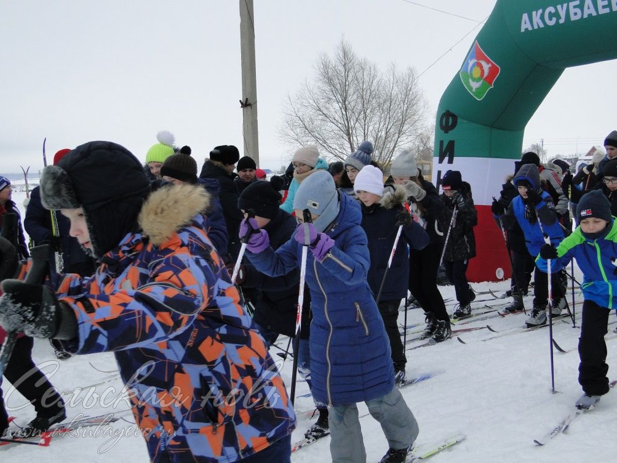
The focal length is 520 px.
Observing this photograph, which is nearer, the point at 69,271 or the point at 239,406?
the point at 239,406

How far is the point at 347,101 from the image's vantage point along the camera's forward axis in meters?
24.8

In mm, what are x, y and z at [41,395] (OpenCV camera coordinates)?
(-1865, 1145, 3621)

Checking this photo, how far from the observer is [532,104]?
7.31 meters

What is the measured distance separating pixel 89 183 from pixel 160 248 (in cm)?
27

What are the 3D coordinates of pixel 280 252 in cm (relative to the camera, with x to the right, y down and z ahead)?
(-17, 13, 309)

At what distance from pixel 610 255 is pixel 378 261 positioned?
1671 mm

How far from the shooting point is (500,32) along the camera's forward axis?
22.5 ft

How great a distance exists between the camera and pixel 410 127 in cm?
2570

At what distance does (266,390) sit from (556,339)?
435 cm

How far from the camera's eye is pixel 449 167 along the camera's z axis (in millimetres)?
7940

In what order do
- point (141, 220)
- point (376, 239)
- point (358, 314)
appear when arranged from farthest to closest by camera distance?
point (376, 239)
point (358, 314)
point (141, 220)

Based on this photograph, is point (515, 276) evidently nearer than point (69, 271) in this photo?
No

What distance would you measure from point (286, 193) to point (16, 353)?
5.95 m

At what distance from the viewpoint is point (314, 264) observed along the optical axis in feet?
9.31

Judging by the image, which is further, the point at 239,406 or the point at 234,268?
the point at 234,268

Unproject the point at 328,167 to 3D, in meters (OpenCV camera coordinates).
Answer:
(0.25, -0.80, 6.49)

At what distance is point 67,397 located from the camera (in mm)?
4174

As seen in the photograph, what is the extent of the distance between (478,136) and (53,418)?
21.2 feet

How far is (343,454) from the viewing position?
2704 mm

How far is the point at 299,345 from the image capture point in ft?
11.8

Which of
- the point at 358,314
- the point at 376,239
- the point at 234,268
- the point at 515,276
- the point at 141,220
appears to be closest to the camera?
the point at 141,220

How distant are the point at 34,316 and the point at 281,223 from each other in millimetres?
2510
